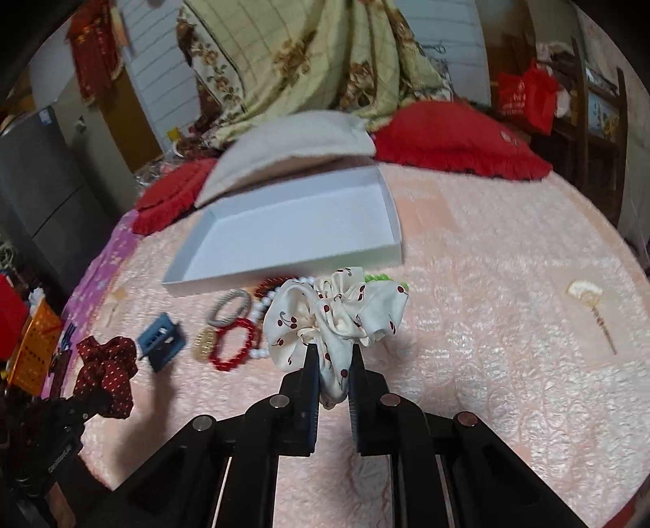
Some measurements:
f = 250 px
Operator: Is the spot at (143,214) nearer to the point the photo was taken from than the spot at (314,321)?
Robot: no
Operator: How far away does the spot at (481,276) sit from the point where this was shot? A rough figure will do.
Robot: 23 centimetres, roughly.
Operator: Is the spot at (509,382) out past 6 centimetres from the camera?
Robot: yes
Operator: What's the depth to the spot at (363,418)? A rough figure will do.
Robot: Looks like 7 centimetres.
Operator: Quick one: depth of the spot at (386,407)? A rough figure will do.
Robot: It's about 7 centimetres away.
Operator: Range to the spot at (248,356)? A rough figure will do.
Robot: Maybe 24 centimetres.
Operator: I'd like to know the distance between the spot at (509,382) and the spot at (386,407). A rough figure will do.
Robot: About 16 centimetres, straight-line.
